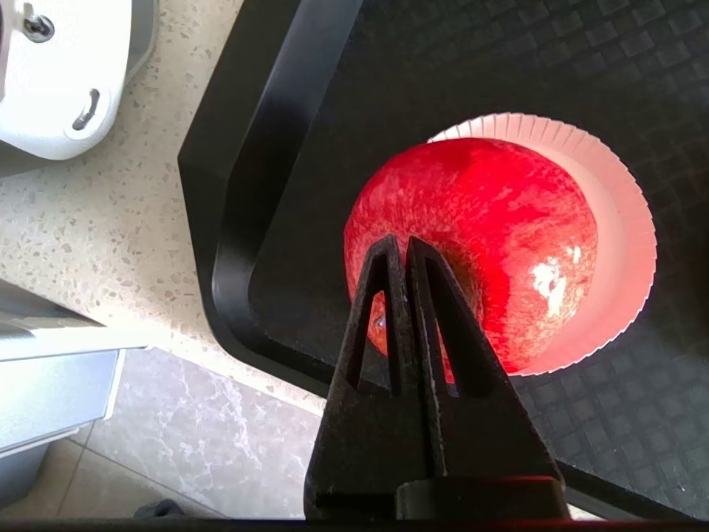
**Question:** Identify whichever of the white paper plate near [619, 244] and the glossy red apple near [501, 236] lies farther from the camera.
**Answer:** white paper plate

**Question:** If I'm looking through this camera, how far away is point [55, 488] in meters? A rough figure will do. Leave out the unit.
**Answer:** 1.16

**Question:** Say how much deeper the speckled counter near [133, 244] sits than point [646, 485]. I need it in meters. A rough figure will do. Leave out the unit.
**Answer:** 0.04

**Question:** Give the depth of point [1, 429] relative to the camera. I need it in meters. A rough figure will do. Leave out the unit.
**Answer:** 0.21

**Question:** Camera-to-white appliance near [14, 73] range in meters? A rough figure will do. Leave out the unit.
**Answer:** 0.19

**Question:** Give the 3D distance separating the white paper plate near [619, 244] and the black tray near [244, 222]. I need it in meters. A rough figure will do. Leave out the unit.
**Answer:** 0.17

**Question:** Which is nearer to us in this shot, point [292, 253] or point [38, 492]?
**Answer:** point [292, 253]

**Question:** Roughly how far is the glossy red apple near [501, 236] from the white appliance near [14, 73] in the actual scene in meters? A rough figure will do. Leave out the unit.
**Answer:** 0.20

